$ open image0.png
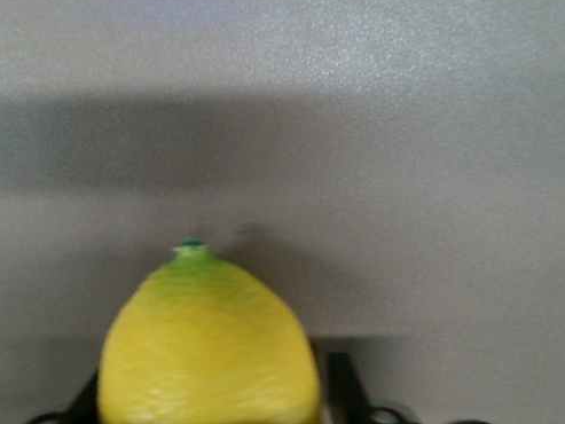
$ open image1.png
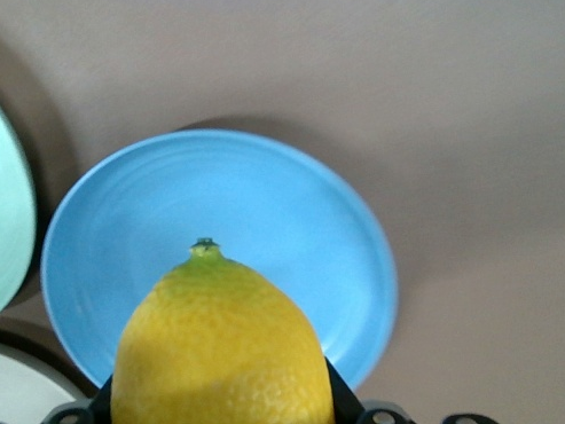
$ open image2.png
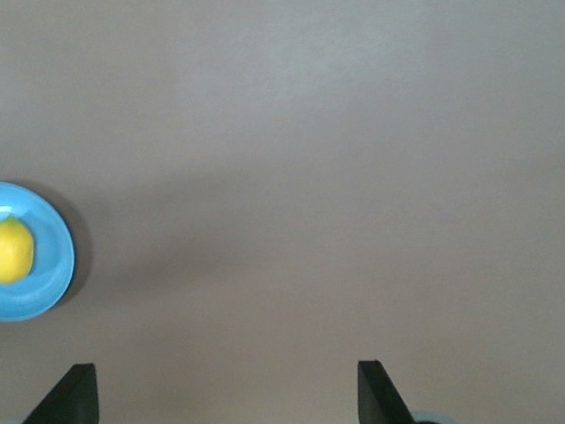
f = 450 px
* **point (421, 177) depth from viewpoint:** 25 in.
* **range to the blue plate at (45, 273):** 24 in.
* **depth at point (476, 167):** 25 in.
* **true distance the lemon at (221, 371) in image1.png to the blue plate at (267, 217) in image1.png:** 6 in.
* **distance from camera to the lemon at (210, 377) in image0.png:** 4 in.
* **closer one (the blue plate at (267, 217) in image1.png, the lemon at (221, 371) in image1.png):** The lemon.
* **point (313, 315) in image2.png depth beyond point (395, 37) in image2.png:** 3 in.
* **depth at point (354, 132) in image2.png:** 24 in.
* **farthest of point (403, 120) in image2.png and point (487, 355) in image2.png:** Point (487, 355) in image2.png.
